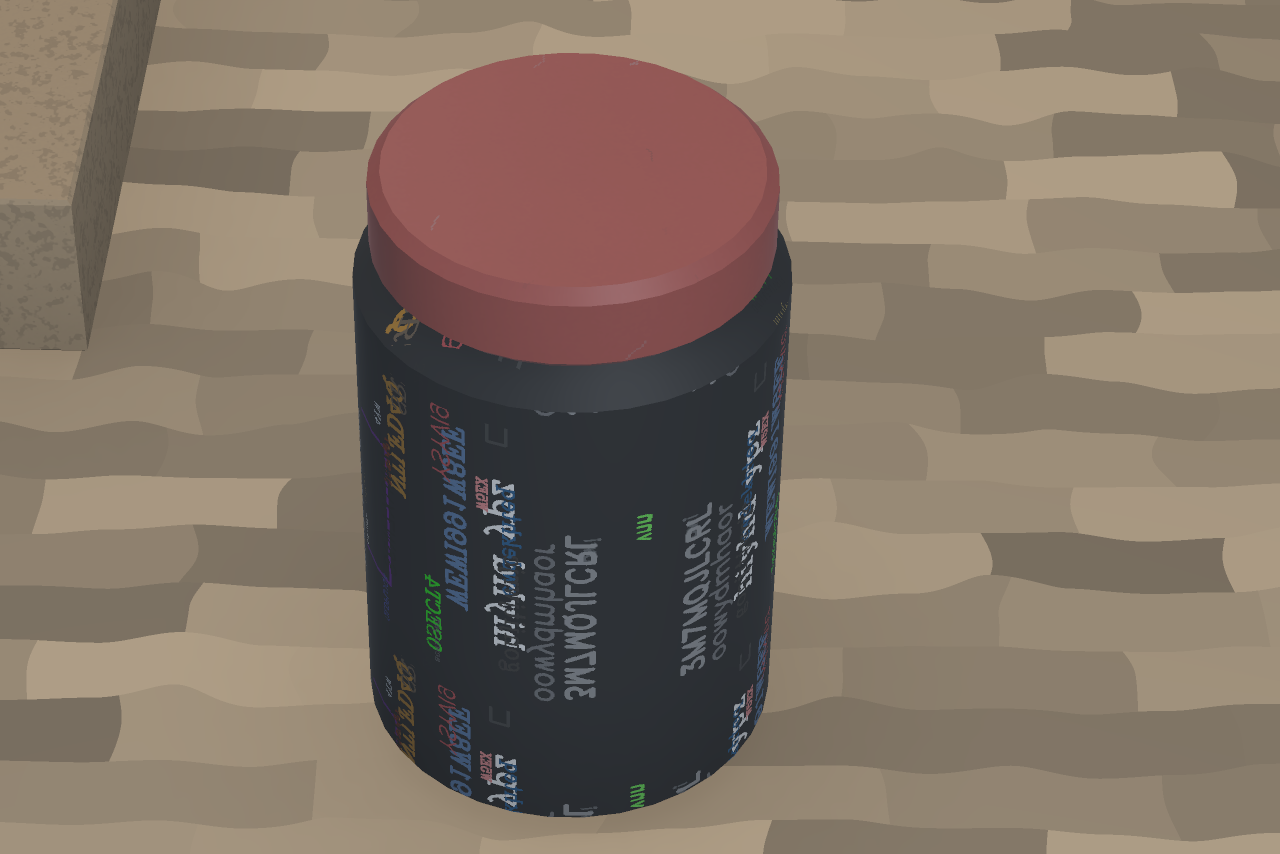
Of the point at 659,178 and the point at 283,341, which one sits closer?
the point at 659,178

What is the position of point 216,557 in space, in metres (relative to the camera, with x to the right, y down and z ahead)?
(-0.076, 0.023, 0.628)

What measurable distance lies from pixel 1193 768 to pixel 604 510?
0.414 feet

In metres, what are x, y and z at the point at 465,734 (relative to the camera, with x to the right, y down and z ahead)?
(-0.028, 0.050, 0.567)

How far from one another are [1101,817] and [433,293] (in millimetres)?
154

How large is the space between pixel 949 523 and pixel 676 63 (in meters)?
0.151

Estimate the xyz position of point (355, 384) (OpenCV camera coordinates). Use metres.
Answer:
(-0.054, -0.008, 0.664)

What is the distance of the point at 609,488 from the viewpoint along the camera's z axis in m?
0.527

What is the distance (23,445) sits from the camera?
0.650 m

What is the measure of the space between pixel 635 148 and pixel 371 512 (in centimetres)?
7.5

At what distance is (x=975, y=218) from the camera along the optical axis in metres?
0.707

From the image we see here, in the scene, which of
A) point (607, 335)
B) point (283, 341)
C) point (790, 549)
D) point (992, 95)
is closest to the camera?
point (607, 335)

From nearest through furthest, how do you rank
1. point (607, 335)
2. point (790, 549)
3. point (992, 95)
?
point (607, 335), point (790, 549), point (992, 95)

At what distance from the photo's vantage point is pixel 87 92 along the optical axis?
672mm

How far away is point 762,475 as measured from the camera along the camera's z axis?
54.9 cm

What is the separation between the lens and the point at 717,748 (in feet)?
1.899

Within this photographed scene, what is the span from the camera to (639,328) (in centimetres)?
51.1

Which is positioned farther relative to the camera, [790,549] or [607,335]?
[790,549]

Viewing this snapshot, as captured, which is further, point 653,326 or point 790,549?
point 790,549

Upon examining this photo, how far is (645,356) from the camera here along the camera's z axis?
51.5 cm

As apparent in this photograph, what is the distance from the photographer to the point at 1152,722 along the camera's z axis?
60.1 cm

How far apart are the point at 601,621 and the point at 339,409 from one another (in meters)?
0.129

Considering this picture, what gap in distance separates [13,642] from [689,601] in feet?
0.435
